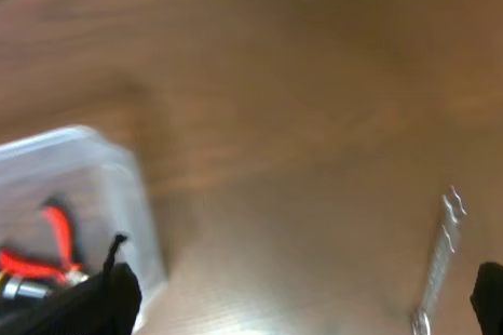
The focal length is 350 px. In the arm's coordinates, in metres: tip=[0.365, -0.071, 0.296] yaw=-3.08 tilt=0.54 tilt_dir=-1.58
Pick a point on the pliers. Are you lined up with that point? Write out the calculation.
Pliers: at (24, 267)
Spot straight below the gripper: (293, 223)
Gap right in the picture ~ -0.292 m
Gap up in the picture ~ -0.049 m
Picture right, in the arm's axes = (cos(yaw), sin(yaw)) = (cos(-3.08), sin(-3.08)) = (-0.998, -0.062)
Picture up, in the arm's axes = (-sin(yaw), cos(yaw)) = (0.062, -0.998)
Move = gap right * picture right + gap up * picture up = -0.292 * (-0.998, -0.062) + (-0.049) * (0.062, -0.998) = (0.288, 0.067) m
New position = tip + move = (0.365, -0.071) + (0.288, 0.067) = (0.653, -0.004) m
Distance to move = sqrt(0.288**2 + 0.067**2) = 0.296 m
Lined up (within 0.02 m)? 0.296 >= 0.02, so no
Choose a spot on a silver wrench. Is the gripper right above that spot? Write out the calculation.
Silver wrench: at (447, 244)
Spot straight below the gripper: (293, 223)
Gap right in the picture ~ 0.180 m
Gap up in the picture ~ -0.025 m
Picture right, in the arm's axes = (cos(yaw), sin(yaw)) = (cos(-3.08), sin(-3.08)) = (-0.998, -0.062)
Picture up, in the arm's axes = (-sin(yaw), cos(yaw)) = (0.062, -0.998)
Move = gap right * picture right + gap up * picture up = 0.180 * (-0.998, -0.062) + (-0.025) * (0.062, -0.998) = (-0.181, 0.014) m
New position = tip + move = (0.365, -0.071) + (-0.181, 0.014) = (0.184, -0.057) m
Distance to move = sqrt((-0.181)**2 + 0.014**2) = 0.182 m
Lined up (within 0.02 m)? 0.182 >= 0.02, so no
